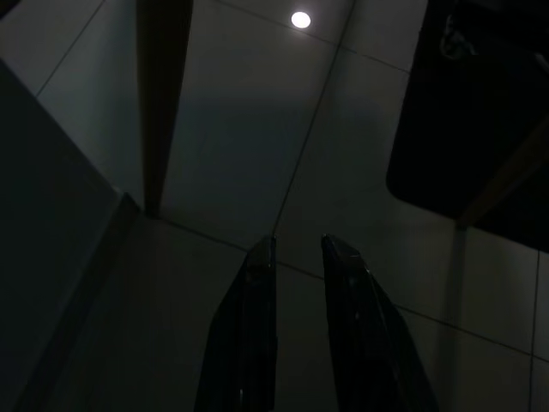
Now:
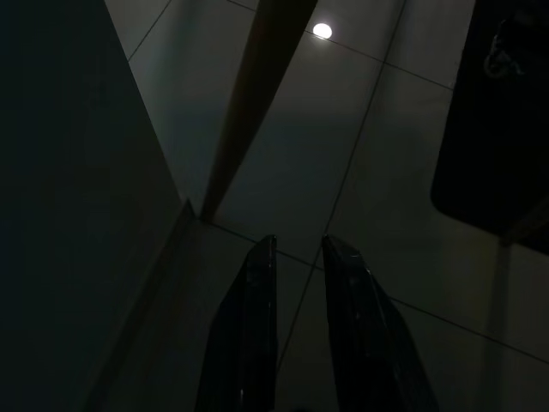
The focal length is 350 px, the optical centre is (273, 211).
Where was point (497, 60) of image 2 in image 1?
[452, 41]
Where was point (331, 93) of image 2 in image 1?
[282, 79]
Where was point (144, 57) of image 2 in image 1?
[86, 48]
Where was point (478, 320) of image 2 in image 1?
[433, 306]
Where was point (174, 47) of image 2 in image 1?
[118, 36]
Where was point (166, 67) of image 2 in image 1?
[109, 57]
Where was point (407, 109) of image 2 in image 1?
[362, 93]
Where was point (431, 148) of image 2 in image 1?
[385, 132]
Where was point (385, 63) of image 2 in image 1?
[339, 46]
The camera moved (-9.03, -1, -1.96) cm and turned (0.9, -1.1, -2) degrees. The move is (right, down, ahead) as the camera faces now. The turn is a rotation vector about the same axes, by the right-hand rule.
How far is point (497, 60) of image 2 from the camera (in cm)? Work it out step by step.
In image 1: (452, 41)
Lens distortion: small
With the camera's turn undone = (452, 41) rotated by (-0.9, 1.1, 2) degrees = (465, 53)
Shift in x = 465 − 497 = -32 px
Pixels from centre = 465 − 273 = 192 px
Depth = (focal length × move right − pixels from centre × move ahead) / shift = (350 × (-9.03) − 192 × (-1.96)) / (-32) = (-3160.5 − (-376.32)) / (-32) = -2784.18 / (-32) = 87.0 cm
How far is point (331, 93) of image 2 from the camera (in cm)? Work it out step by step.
In image 1: (282, 79)
Lens distortion: small
With the camera's turn undone = (282, 79) rotated by (-0.9, 1.1, 2) degrees = (293, 86)
Shift in x = 293 − 331 = -38 px
Pixels from centre = 293 − 273 = 20 px
Depth = (focal length × move right − pixels from centre × move ahead) / shift = (350 × (-9.03) − 20 × (-1.96)) / (-38) = (-3160.5 − (-39.2)) / (-38) = -3121.3 / (-38) = 82.1 cm
